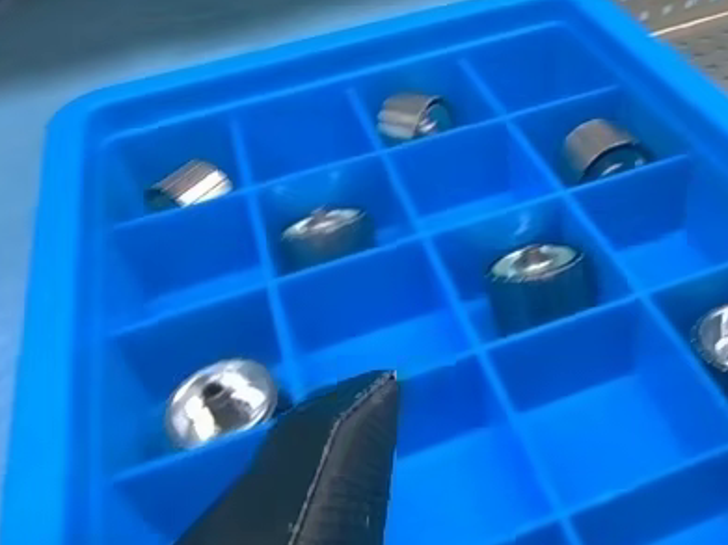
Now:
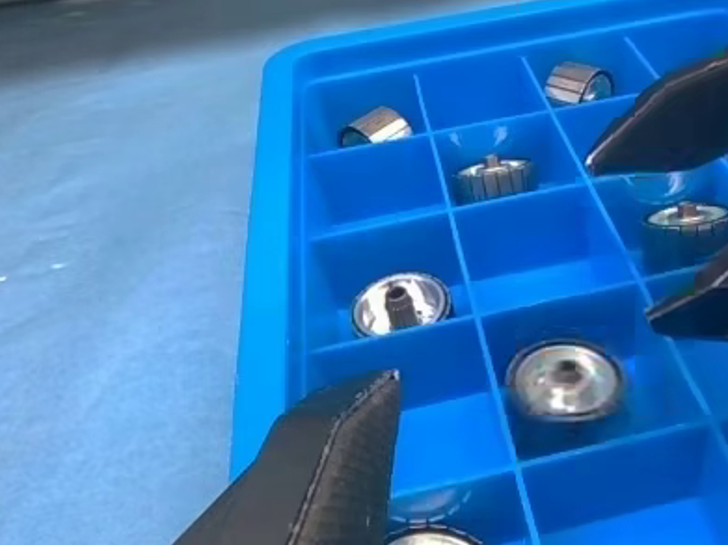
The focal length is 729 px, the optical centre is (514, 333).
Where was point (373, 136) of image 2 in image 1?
[182, 197]
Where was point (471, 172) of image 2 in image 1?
[298, 229]
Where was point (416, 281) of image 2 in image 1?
[238, 370]
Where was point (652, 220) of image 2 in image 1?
[496, 270]
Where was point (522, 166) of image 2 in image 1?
[353, 219]
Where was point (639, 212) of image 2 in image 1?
[483, 261]
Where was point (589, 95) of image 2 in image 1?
[426, 127]
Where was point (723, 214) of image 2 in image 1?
[570, 258]
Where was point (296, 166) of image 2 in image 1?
[88, 248]
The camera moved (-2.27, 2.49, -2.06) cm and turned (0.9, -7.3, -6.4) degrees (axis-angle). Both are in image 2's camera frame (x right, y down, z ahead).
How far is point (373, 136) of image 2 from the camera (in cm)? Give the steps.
Match in image 1: (182, 197)
Lens distortion: small
Without the rotation = (182, 197) rotated by (-0.9, 7.3, 6.4) degrees = (305, 185)
Shift in x = 305 - 373 = -68 px
Pixels from centre = 305 - 514 = -209 px
Depth = (focal length · move right - pixels from centre · move ahead) / shift = (729 · (-2.27) - (-209) · (-2.06)) / (-68) = (-1654.83 - 430.54) / (-68) = -2085.37 / (-68) = 30.7 cm
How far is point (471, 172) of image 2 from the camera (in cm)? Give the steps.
Match in image 1: (298, 229)
Lens distortion: small
Without the rotation = (298, 229) rotated by (-0.9, 7.3, 6.4) degrees = (408, 226)
Shift in x = 408 - 471 = -63 px
Pixels from centre = 408 - 514 = -106 px
Depth = (focal length · move right - pixels from centre · move ahead) / shift = (729 · (-2.27) - (-106) · (-2.06)) / (-63) = (-1654.83 - 218.36) / (-63) = -1873.19 / (-63) = 29.7 cm
